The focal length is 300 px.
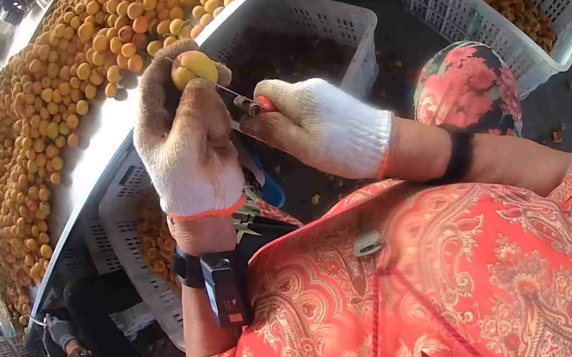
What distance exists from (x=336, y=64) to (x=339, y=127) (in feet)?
1.964

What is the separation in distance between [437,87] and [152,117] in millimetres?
339

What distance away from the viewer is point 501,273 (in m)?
0.130

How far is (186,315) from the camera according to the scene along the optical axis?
282 millimetres

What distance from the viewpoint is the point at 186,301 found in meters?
0.275

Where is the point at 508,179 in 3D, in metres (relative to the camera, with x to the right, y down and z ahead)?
(0.190, 0.008, 0.203)

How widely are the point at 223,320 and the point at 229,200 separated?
0.339ft

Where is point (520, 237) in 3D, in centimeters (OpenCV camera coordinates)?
(14.7, 4.5, 14.4)

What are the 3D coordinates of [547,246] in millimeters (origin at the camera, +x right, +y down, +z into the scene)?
(158, 51, 127)

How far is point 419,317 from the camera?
160 mm

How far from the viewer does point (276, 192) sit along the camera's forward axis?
0.878 m

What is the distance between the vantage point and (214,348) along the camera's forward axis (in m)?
0.260

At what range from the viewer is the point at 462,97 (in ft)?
1.018

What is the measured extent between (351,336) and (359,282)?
0.155 feet

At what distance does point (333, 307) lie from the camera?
0.196 metres

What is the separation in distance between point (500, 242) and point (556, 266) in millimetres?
44

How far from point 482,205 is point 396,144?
0.274 ft

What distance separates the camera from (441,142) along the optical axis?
0.706 ft
